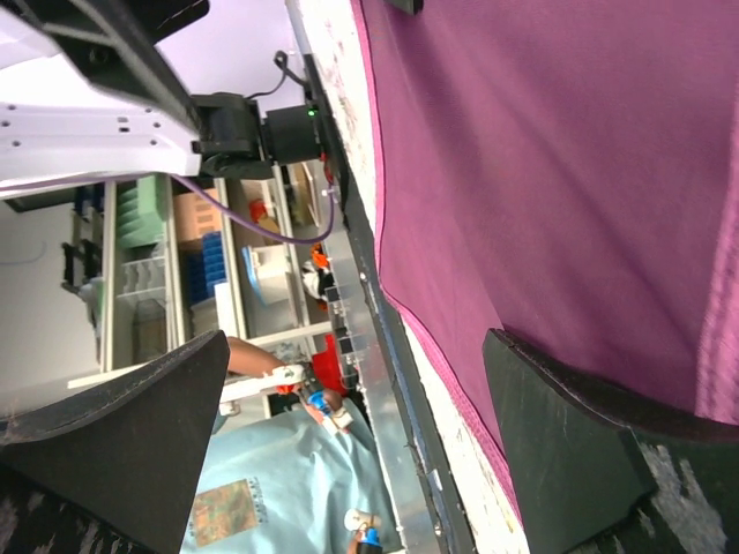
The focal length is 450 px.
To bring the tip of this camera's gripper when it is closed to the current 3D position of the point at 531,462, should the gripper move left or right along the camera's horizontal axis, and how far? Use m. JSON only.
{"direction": "right", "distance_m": 0.044}

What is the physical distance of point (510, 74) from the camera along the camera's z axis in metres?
0.113

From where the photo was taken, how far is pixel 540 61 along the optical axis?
0.328ft

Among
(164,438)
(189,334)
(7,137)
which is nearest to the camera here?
(164,438)

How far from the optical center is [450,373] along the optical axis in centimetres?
22.6

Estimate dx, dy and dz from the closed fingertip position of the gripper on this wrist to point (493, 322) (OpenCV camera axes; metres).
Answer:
(0.049, -0.004, 0.013)

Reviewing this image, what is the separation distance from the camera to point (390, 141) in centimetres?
24.3

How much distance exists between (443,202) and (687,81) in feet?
0.392

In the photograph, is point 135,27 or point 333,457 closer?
point 135,27

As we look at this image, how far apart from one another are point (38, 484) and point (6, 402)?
298.8 cm

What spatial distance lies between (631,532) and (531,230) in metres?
0.074

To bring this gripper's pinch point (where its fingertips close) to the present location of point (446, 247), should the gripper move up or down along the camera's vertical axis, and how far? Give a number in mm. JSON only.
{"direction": "up", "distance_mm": 33}

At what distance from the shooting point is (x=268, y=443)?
1.119 meters

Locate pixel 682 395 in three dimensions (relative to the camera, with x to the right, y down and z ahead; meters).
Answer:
(0.056, 0.021, 0.081)

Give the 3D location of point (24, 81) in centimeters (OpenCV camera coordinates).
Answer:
(-48.2, -27.4, 62.1)

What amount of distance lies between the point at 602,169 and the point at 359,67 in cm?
23.5

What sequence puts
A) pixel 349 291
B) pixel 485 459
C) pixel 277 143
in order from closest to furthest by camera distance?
pixel 485 459 → pixel 277 143 → pixel 349 291

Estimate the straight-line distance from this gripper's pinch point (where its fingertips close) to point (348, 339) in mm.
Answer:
760

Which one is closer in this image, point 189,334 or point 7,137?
point 7,137

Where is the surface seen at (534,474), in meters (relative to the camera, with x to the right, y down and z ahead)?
(0.038, 0.046, 0.106)

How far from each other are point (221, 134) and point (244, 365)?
794 millimetres

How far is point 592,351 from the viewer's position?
0.346ft

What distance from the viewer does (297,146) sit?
50.7cm

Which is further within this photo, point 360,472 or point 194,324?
point 194,324

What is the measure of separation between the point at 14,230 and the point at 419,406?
133.66 inches

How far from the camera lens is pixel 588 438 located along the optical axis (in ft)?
0.258

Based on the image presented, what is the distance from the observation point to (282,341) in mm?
2224
